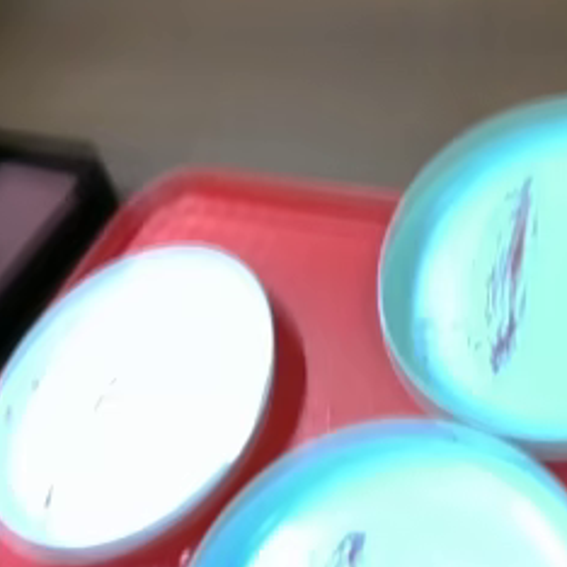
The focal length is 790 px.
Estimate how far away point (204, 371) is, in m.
0.446
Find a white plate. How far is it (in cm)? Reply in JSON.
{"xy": [129, 396], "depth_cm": 45.3}
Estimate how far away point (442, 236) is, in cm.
42.9
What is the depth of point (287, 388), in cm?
42.0
